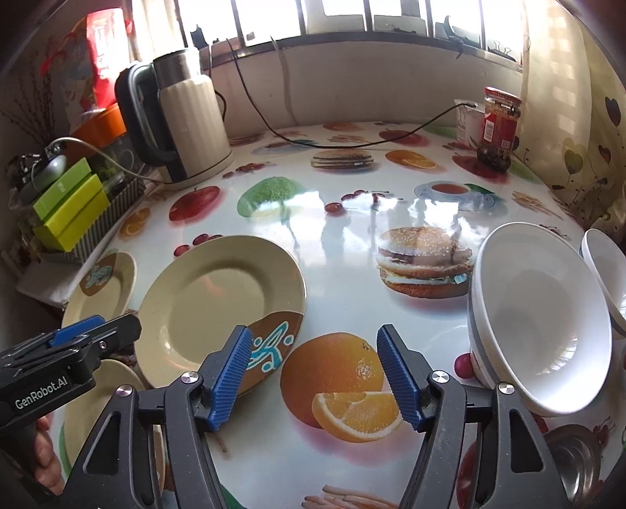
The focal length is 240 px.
Taking point (269, 313) as the closer one, how much farther is point (391, 97) (cm)? Round it.

25

Taking point (279, 388) as the closer one, how much farther is point (265, 116) (cm)? Round it.

34

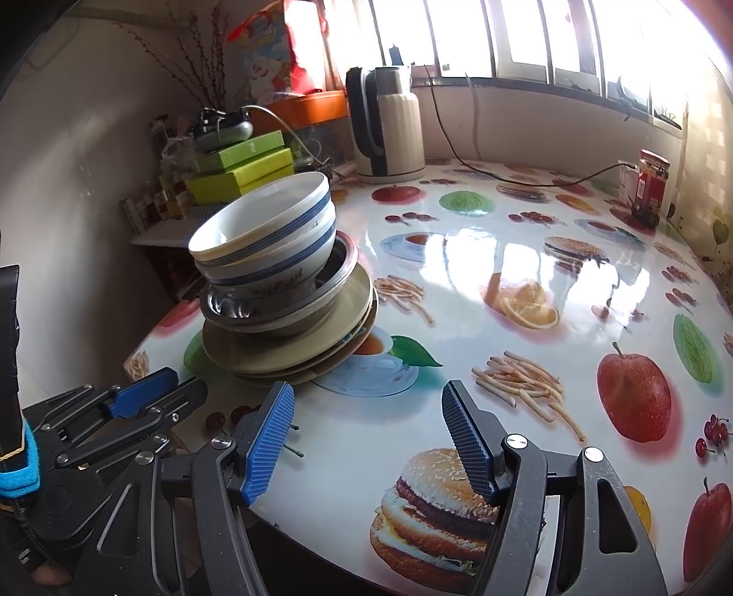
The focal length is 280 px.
Taking point (406, 376) as the closer one, how much farther is point (399, 229) (cm)? Round it.

16

Taking point (392, 426) as the closer one, how much farther is point (359, 380) (cm)? Round it.

3

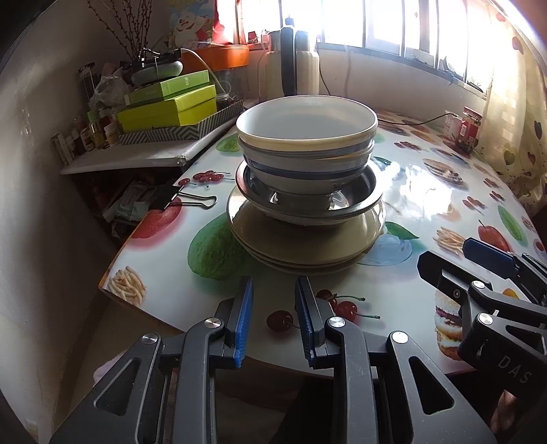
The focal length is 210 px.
Taking point (340, 216) as the closer one, how much farther is point (155, 206) (cm)? Round it.

11

Taking point (165, 222) as the closer one, how much farther is point (238, 163) (cm)? Round it.

8

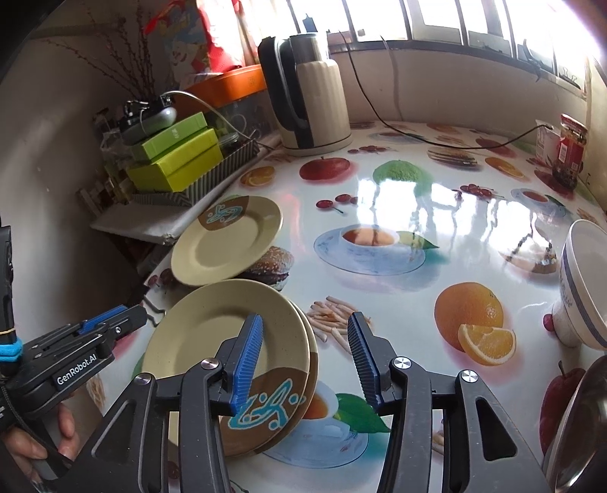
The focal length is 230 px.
Taking point (298, 315) as the closer one, how much farther is point (181, 309) (cm)? Round it.

3

Taking point (343, 241) as the closer one, how much farther is point (210, 83) (cm)? Round it.

16

